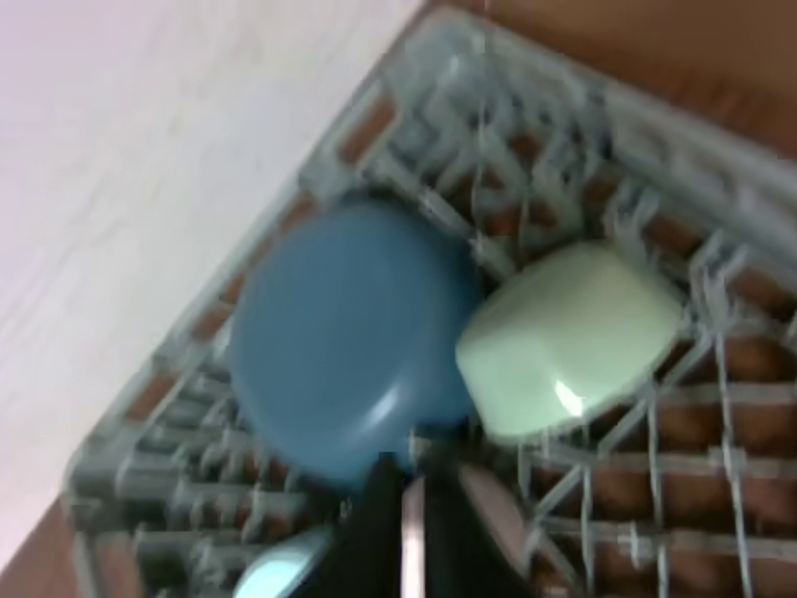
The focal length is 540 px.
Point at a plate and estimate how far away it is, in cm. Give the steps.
Location: (349, 339)
Edge pixels: (245, 414), (472, 263)
Apparent size = √((472 - 245)² + (414 - 263)²) = 273 px
Real size ≈ 18.1 cm
Depth = focal length · real size / apparent size = 540 · 18.1 / 273 = 35.8 cm
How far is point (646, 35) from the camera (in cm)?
38.5
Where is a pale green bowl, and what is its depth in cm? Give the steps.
Location: (572, 339)
Edge pixels: (471, 396), (664, 278)
Apparent size = √((664 - 471)² + (396 - 278)²) = 226 px
Real size ≈ 11.3 cm
Depth = focal length · real size / apparent size = 540 · 11.3 / 226 = 27.0 cm
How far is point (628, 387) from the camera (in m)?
0.24
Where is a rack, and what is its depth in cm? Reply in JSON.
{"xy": [739, 482], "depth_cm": 28.2}
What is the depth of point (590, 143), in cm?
36.5
